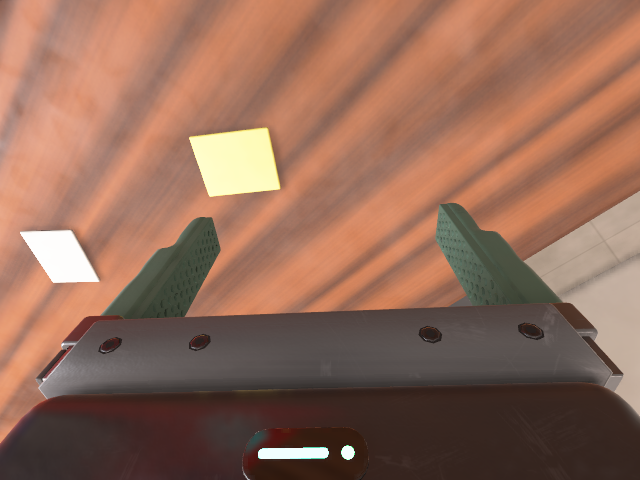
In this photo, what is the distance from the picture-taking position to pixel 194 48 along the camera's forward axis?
0.209 m

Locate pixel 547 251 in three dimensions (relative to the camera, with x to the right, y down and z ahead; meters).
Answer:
(0.823, 0.042, 1.172)

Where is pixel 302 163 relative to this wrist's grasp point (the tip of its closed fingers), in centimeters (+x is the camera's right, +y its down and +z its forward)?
(-1.6, -5.3, 8.5)

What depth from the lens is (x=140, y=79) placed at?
220 millimetres

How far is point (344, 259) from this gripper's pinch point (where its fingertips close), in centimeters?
13.8

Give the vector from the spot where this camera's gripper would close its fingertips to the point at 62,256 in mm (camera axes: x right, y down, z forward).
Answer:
(-243, 22, 139)

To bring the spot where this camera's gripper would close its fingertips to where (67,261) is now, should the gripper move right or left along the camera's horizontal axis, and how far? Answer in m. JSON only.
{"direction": "left", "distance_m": 0.241}

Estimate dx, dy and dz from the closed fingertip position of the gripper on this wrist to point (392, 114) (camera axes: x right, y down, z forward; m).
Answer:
(0.048, -0.082, 0.064)

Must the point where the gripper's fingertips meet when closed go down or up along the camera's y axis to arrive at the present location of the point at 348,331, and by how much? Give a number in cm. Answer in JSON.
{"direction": "down", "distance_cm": 2.6}

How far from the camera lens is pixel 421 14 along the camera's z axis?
0.195 meters

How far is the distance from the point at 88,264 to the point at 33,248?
0.157 feet

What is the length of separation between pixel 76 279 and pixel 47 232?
5.5 centimetres

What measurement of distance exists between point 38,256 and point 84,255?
45 mm

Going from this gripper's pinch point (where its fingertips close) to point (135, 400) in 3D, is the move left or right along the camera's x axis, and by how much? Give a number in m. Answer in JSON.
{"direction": "left", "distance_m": 0.037}

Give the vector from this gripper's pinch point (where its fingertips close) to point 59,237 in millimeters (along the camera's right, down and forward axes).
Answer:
(-237, 4, 127)

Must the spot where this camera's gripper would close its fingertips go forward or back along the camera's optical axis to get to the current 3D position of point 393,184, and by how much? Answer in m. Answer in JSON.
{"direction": "forward", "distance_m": 0.092}

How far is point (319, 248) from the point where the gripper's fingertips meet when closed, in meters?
0.130

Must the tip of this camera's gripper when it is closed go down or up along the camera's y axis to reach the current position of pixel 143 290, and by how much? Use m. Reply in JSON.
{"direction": "down", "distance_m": 0.023}

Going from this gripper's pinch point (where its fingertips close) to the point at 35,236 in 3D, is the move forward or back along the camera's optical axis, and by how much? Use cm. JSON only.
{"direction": "forward", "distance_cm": 12.7}

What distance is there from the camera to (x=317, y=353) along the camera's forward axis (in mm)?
67
